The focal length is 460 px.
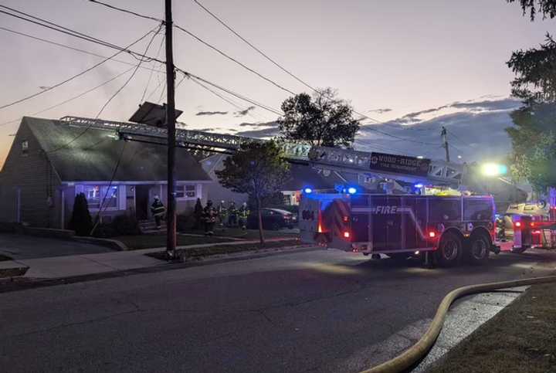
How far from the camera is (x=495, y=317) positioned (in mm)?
6664

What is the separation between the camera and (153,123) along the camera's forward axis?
1619 centimetres

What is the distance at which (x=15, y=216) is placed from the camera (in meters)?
24.6

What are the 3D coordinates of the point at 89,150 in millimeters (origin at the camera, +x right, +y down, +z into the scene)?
(-10043, -1931, 24266)

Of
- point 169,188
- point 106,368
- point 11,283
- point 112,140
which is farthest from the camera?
point 112,140

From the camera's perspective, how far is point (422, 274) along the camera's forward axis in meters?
11.3

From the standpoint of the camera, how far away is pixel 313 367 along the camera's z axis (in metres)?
5.07

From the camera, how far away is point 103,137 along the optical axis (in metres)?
26.2

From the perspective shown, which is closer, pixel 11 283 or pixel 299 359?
pixel 299 359

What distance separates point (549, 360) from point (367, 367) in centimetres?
186

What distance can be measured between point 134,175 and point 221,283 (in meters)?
16.1

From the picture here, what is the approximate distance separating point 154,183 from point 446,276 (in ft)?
59.7

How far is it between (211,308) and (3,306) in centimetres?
370

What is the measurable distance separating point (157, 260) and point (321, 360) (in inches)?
374

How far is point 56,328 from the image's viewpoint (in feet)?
21.3

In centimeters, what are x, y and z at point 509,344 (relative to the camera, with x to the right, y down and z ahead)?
(268, 183, 528)

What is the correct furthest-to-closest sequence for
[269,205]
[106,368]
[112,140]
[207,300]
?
[269,205], [112,140], [207,300], [106,368]

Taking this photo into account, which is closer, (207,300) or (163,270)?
(207,300)

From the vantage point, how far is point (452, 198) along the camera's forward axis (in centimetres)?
1291

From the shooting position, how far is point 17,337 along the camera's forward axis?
6078mm

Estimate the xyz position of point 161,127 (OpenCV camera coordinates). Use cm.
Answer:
(-408, -209, 1600)

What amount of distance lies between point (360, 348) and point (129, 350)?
2.83 metres

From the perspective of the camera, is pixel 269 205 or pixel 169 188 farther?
pixel 269 205
